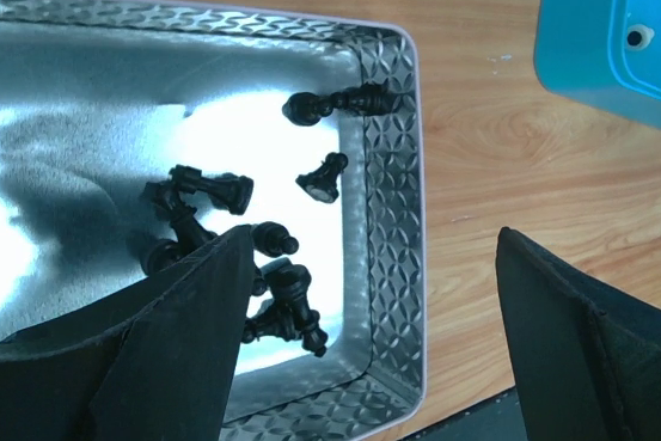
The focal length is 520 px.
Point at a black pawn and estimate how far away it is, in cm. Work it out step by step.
Position in the image: (318, 183)
Edges: (310, 195), (347, 157)
Size in pixels = √((347 - 310)² + (195 - 157)²) = 53 px
True size ≈ 2.5 cm
Depth = focal length · true size / size in pixels = 520 · 2.5 / 53 = 24.5 cm
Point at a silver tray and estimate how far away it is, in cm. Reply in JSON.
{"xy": [57, 91], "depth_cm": 18.8}
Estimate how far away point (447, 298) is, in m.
0.30
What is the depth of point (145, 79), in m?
0.20
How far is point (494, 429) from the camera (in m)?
0.33
